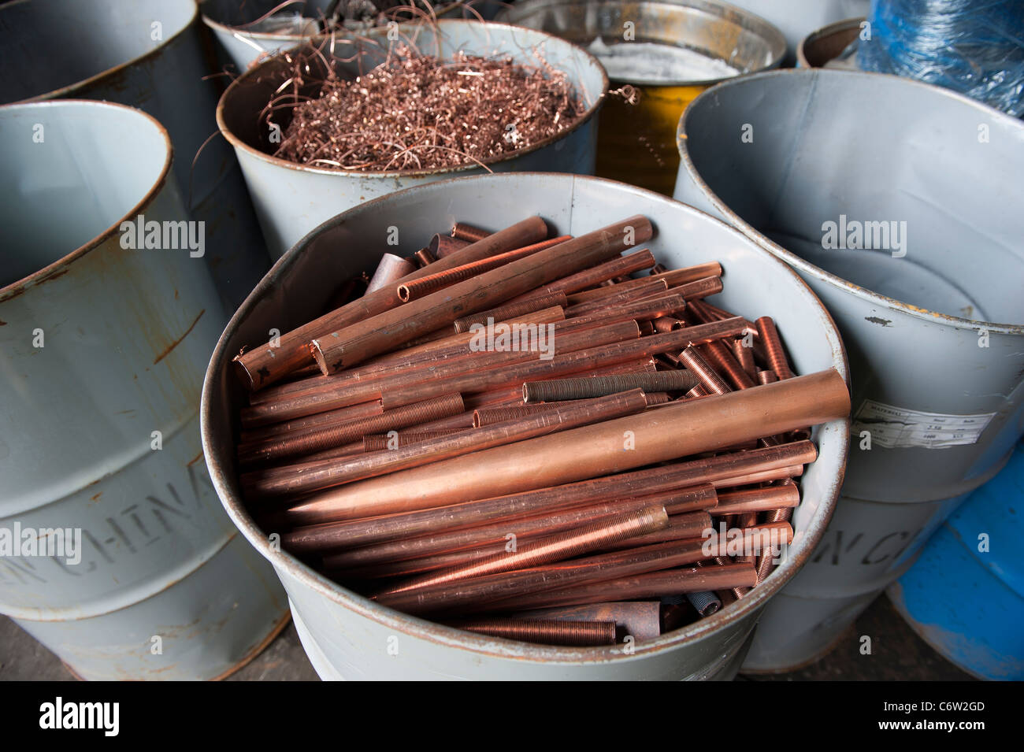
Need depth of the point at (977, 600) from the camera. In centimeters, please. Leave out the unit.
111.3

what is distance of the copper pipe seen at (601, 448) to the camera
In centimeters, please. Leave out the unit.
67.3

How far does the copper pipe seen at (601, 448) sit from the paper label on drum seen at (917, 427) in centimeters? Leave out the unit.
37.8

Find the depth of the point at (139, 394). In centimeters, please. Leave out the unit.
85.7

